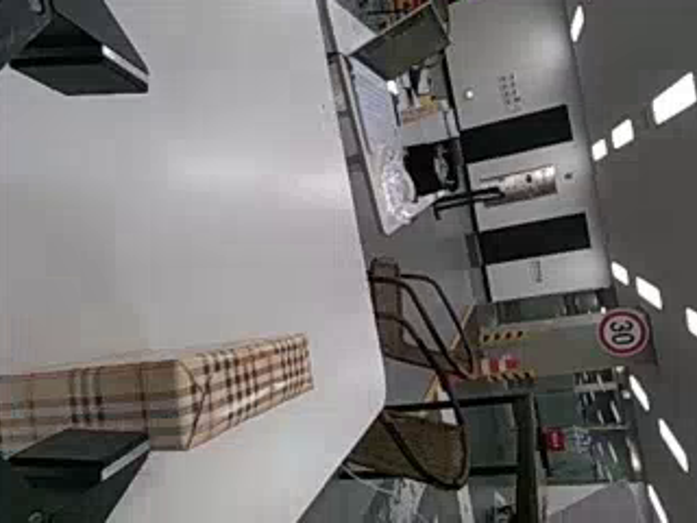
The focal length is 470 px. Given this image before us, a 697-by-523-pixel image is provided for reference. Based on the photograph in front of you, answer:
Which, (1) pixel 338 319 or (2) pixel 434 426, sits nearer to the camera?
(1) pixel 338 319

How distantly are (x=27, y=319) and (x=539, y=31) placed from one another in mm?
10745

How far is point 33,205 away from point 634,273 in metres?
8.563

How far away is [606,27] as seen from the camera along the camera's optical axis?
6572mm

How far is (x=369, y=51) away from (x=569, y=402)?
983.5cm

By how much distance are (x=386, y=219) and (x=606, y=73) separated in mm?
7531

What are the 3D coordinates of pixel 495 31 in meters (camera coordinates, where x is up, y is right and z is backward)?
(4.666, 2.983, -9.367)

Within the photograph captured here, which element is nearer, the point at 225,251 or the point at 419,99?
the point at 225,251

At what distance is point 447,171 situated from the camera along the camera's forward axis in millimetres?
1639

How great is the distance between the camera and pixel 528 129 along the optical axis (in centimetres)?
940.0

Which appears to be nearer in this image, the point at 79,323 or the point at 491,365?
the point at 79,323

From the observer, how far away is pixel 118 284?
0.298 meters

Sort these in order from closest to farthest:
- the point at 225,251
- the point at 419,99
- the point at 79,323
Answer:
1. the point at 79,323
2. the point at 225,251
3. the point at 419,99

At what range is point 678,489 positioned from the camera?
6.921 m

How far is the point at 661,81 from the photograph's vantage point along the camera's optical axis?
4.811 metres

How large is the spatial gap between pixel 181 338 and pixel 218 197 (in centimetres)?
12.7

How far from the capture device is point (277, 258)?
0.475 metres

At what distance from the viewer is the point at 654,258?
242.80 inches

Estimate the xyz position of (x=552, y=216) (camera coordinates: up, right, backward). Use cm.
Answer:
(91.5, 417.2, -944.1)

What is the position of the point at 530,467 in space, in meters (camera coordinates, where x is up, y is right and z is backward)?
(-0.621, 0.548, -1.390)

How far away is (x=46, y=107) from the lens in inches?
10.76

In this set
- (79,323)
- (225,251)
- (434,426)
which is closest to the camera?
(79,323)

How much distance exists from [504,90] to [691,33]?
5.746m
